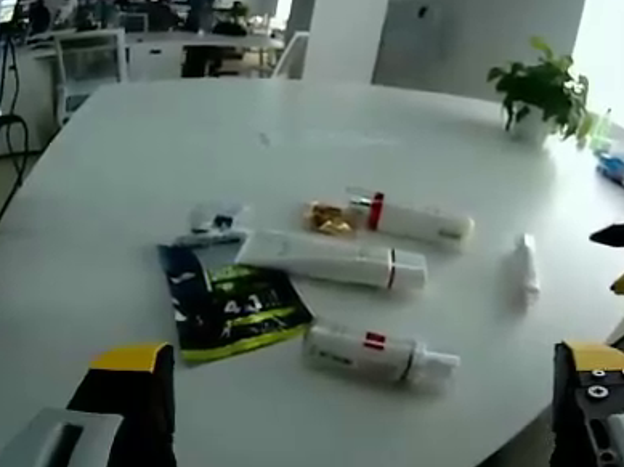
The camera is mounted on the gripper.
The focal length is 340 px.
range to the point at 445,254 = 39 centimeters
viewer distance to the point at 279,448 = 20 centimeters
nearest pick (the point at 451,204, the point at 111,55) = The point at 451,204
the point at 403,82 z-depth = 333 centimeters
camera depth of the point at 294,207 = 44 centimeters
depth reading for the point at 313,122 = 75 centimeters
